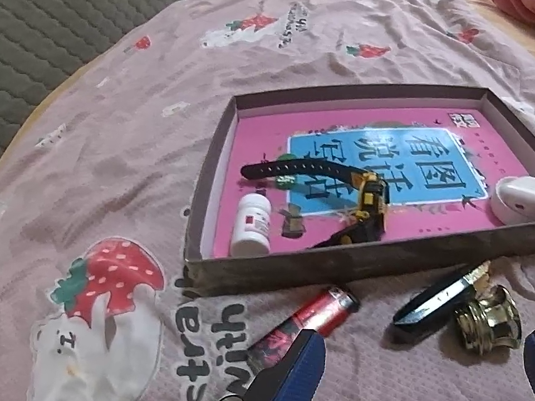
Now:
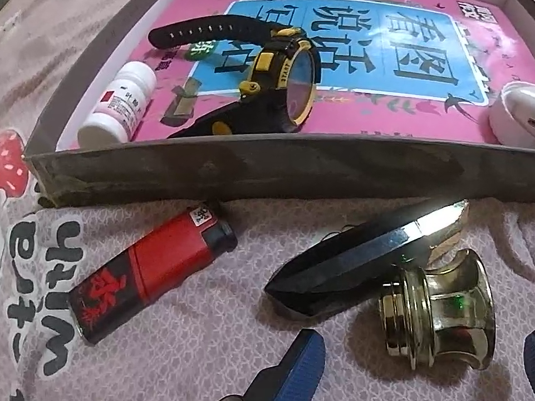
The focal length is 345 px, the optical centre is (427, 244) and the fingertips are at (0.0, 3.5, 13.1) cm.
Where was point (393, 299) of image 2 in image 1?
[465, 317]
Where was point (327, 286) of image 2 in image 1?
[423, 321]
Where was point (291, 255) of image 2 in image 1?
[396, 308]
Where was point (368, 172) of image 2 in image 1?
[430, 255]
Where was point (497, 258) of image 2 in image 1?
[512, 291]
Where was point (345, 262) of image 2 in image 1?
[430, 306]
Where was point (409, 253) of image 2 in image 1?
[464, 295]
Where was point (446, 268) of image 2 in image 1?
[489, 296]
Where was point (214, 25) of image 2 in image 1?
[298, 164]
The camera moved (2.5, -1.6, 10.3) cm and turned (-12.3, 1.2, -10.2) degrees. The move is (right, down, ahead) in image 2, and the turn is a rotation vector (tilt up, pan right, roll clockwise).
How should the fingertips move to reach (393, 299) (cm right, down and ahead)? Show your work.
Same point in image 1: (465, 317)
Lens distortion: small
Without the rotation = (465, 317) rotated by (12.3, -1.2, 10.2) degrees = (450, 247)
Parallax in x = 450 − 393 = 57 px
Pixels from centre = 450 − 427 = 23 px
Depth = (focal length × move right − pixels from centre × move ahead) ÷ parallax = (345 × 2.5 − 23 × 10.3) ÷ 57 = (862.5 − 236.9) ÷ 57 = 625.6 ÷ 57 = 11.0 cm
Right of the camera = (x − centre x) × depth ÷ focal length = (393 − 427) × 11.0 ÷ 345 = -1.1 cm
Down from the camera = (y − centre y) × depth ÷ focal length = (299 − 244) × 11.0 ÷ 345 = 1.8 cm
Offset = (right, down, depth) − fingertips = (-1.1, 1.8, 11.0) − (0.0, 3.5, 13.1) = (-1.1, -1.7, -2.1) cm
Would closing now pinch that exact spot? no
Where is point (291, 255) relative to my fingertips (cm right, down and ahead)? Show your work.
Same point in image 1: (396, 308)
Lens distortion: small
Without the rotation = (396, 308) rotated by (12.3, -1.2, 10.2) degrees = (385, 227)
Parallax in x = 385 − 291 = 94 px
Pixels from centre = 385 − 427 = -42 px
Depth = (focal length × move right − pixels from centre × move ahead) ÷ parallax = (345 × 2.5 − (-42) × 10.3) ÷ 94 = (862.5 − (-432.6)) ÷ 94 = 1295.1 ÷ 94 = 13.8 cm
Right of the camera ≈ -5.7 cm
Down from the camera ≈ 0.5 cm
Offset = (right, down, depth) − fingertips = (-5.7, 0.5, 13.8) − (0.0, 3.5, 13.1) = (-5.7, -3.0, 0.7) cm
Would closing now pinch that exact spot? no
